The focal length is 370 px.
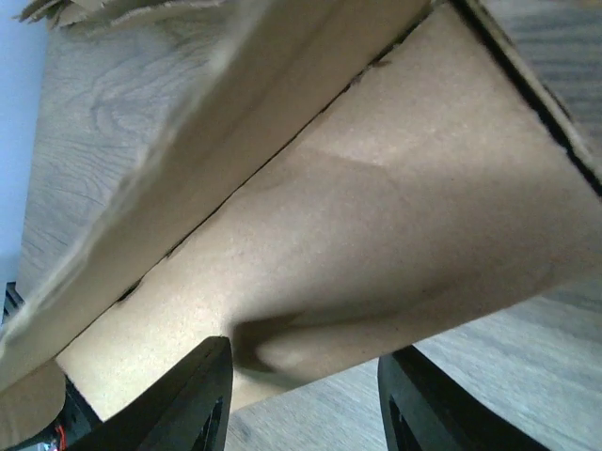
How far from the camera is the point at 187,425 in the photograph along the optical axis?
2.64 inches

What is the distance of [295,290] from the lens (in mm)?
87

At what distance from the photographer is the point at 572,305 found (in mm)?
126

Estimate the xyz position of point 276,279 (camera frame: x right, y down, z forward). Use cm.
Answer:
(-0.6, 1.3, 8.9)

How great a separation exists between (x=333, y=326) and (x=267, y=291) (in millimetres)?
18

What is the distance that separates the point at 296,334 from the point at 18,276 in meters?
0.655

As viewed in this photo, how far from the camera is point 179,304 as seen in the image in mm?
105

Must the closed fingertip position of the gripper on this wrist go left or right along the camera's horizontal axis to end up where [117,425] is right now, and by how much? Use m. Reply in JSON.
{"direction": "left", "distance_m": 0.029}

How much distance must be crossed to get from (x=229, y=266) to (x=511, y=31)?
141 millimetres

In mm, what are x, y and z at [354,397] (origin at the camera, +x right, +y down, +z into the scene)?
(27, 85, 179)

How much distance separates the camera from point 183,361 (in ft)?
0.253

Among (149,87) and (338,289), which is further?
(149,87)

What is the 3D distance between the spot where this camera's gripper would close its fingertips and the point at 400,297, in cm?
3.3

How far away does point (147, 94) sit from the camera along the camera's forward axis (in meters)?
0.330

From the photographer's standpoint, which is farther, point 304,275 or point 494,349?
point 494,349

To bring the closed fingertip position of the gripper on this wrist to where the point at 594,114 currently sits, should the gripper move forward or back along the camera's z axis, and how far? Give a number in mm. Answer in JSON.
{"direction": "forward", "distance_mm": 30}

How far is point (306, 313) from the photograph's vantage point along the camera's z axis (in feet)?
0.284

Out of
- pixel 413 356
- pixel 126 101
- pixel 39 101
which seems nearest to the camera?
pixel 413 356

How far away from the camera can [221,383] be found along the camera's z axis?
0.292 ft

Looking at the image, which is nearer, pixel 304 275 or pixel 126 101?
pixel 304 275

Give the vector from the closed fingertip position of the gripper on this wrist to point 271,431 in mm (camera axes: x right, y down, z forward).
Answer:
(-18, 86, 118)

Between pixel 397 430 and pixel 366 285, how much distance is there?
3.6cm

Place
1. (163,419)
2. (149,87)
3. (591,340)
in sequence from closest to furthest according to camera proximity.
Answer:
(163,419) < (591,340) < (149,87)

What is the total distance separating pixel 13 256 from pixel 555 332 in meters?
0.740

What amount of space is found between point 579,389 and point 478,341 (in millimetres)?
34

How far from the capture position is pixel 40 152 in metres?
0.527

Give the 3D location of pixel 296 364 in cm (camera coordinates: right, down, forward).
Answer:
(-0.1, 3.4, 9.0)
